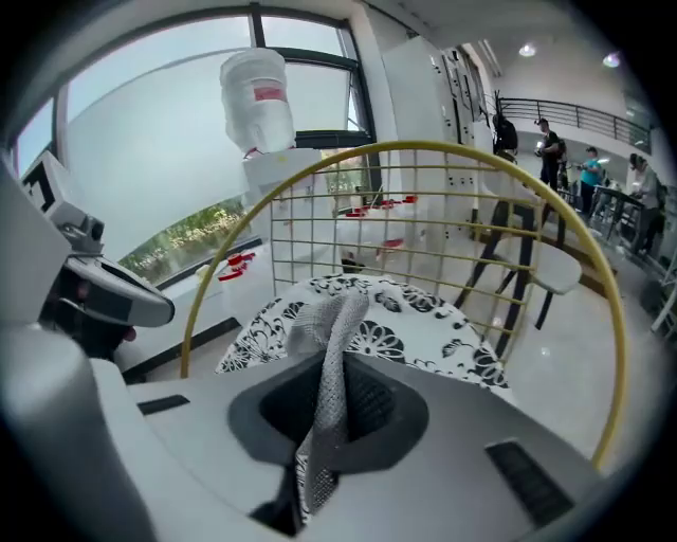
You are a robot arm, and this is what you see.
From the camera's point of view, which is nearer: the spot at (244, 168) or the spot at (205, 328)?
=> For the spot at (244, 168) versus the spot at (205, 328), closer to the camera is the spot at (244, 168).
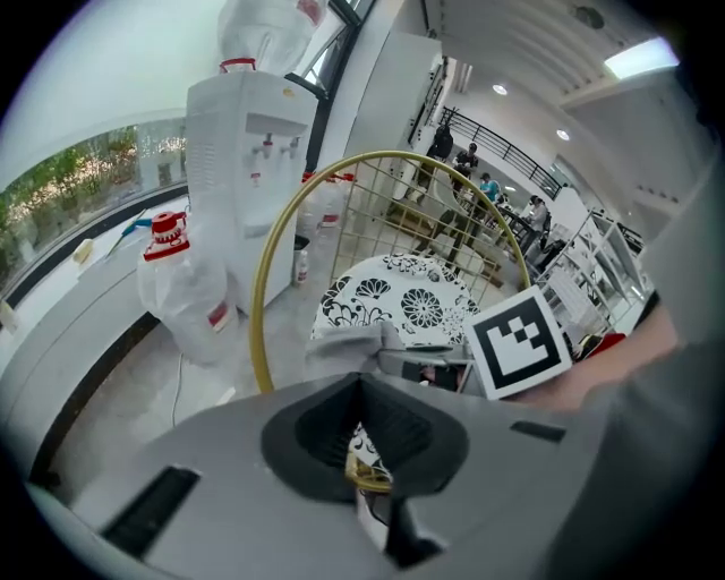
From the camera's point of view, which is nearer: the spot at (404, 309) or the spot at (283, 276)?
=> For the spot at (404, 309) versus the spot at (283, 276), closer to the camera is the spot at (404, 309).
